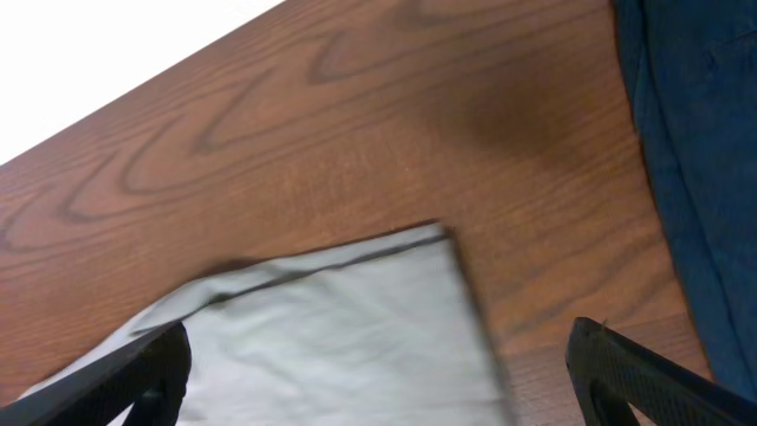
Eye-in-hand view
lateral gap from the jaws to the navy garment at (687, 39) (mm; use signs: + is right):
191
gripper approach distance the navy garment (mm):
186
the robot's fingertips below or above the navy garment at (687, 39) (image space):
below
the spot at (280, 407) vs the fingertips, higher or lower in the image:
lower
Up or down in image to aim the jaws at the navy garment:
up
